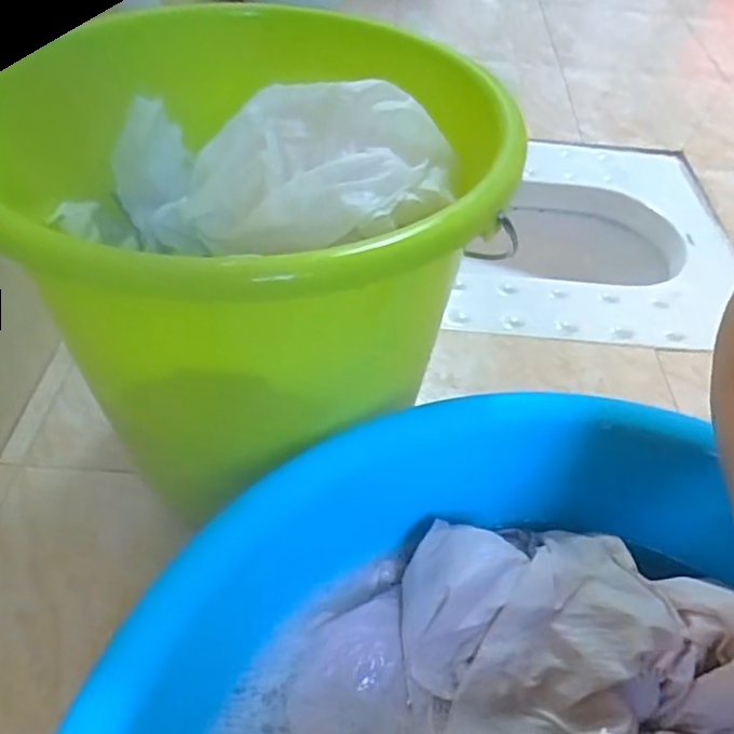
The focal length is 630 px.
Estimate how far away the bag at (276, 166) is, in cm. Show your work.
Edge pixels: (50, 215), (453, 192)
True span ≈ 27.2 cm
Span in pixels = √((453 - 50)² + (215 - 192)²) = 404 px
Distance = focal length · true span / span in pixels = 630 · 27.2 / 404 = 42.4 cm
